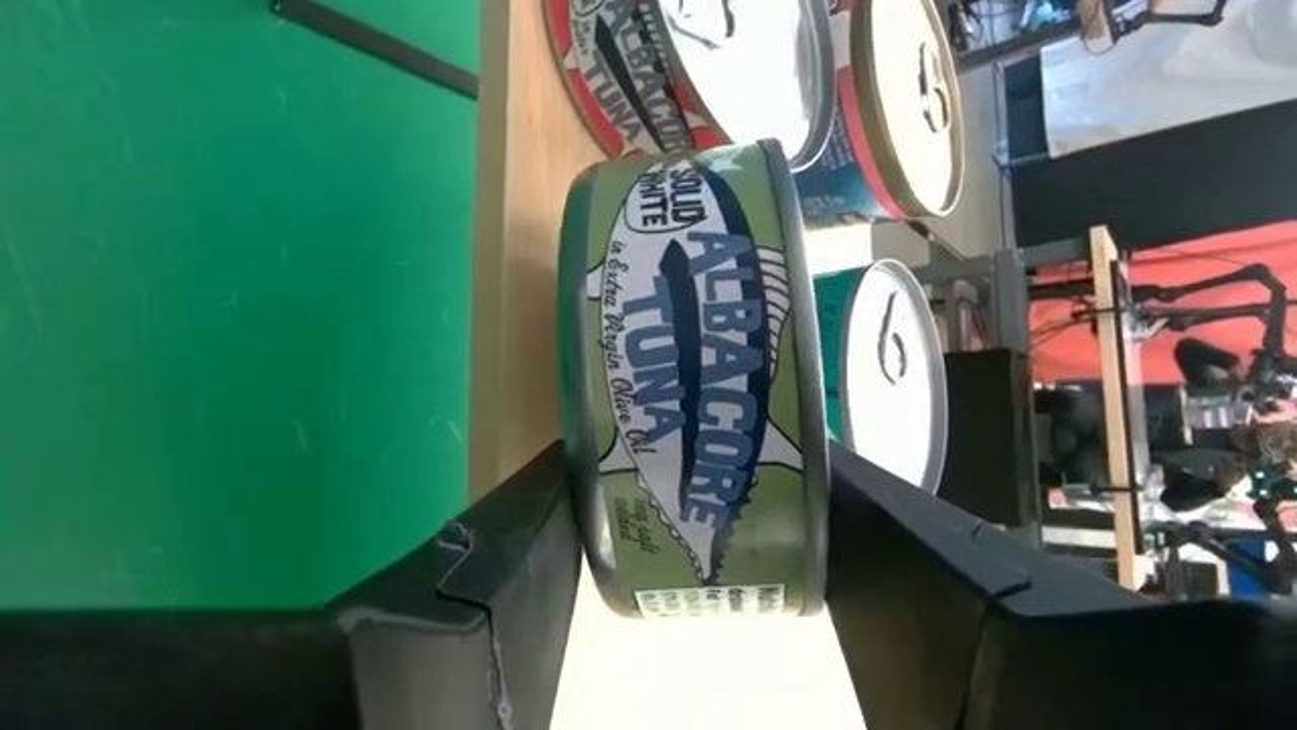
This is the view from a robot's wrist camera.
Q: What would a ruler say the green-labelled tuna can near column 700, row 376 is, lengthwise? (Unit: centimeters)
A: 6.9 cm
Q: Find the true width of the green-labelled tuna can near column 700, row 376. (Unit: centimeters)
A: 3.5 cm
